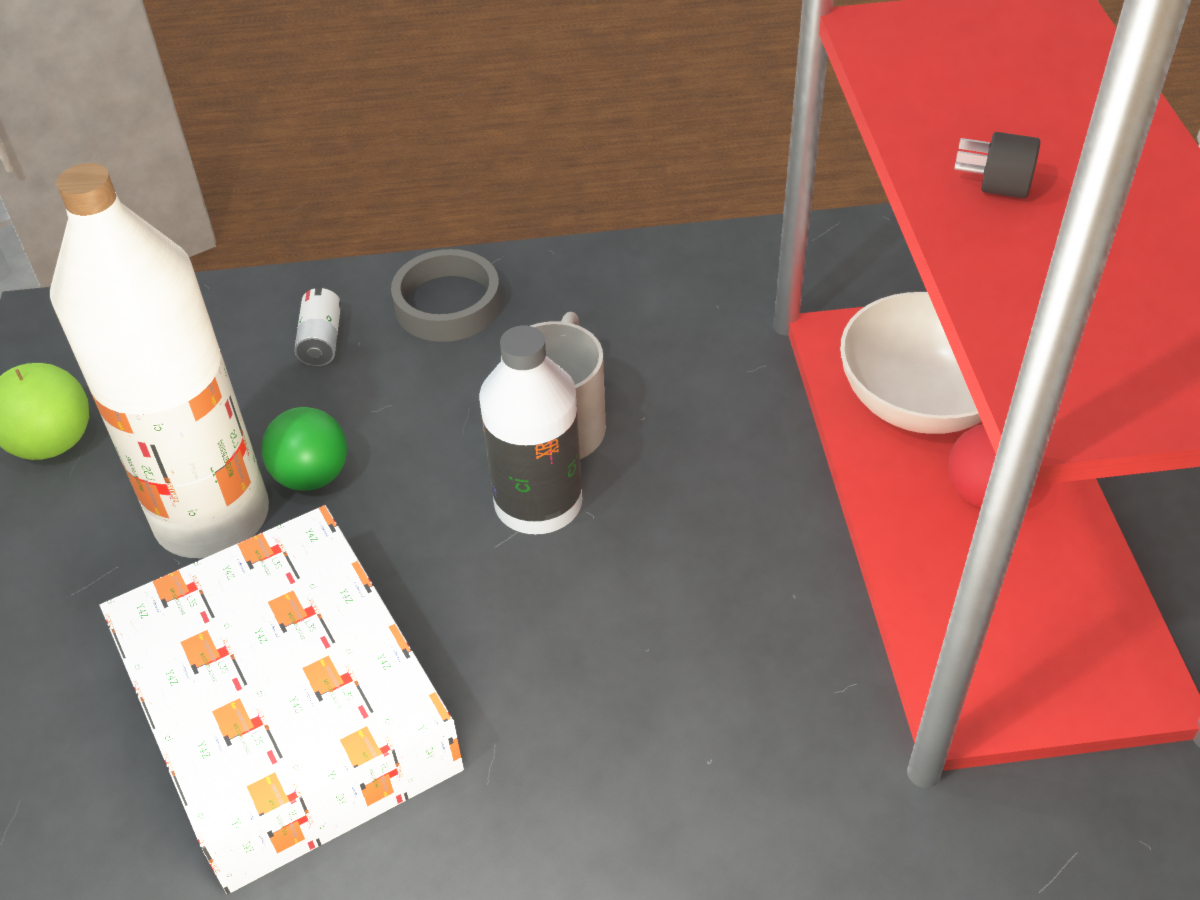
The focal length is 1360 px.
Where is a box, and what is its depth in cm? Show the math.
Location: (281, 695)
Edge pixels: (212, 555), (350, 829)
Span in pixels = √((350 - 212)² + (829 - 555)²) = 307 px
True span ≈ 21.0 cm
Depth = focal length · true span / span in pixels = 1360 · 21.0 / 307 = 93.0 cm
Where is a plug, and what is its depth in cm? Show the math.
Location: (1001, 163)
Edge pixels: (957, 156), (1034, 168)
Span in pixels = √((1034 - 957)² + (168 - 156)²) = 78 px
True span ≈ 4.3 cm
Depth = focal length · true span / span in pixels = 1360 · 4.3 / 78 = 75.0 cm
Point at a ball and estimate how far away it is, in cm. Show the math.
Location: (304, 448)
Edge pixels: (262, 449), (346, 449)
Span in pixels = 346 - 262 = 84 px
True span ≈ 6.1 cm
Depth = focal length · true span / span in pixels = 1360 · 6.1 / 84 = 98.8 cm
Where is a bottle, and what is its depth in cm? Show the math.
Location: (531, 436)
Edge pixels: (484, 433), (577, 426)
Span in pixels = √((577 - 484)² + (433 - 426)²) = 93 px
True span ≈ 6.5 cm
Depth = focal length · true span / span in pixels = 1360 · 6.5 / 93 = 95.1 cm
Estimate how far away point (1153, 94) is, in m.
0.485
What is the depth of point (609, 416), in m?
1.089
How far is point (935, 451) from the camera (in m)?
1.036
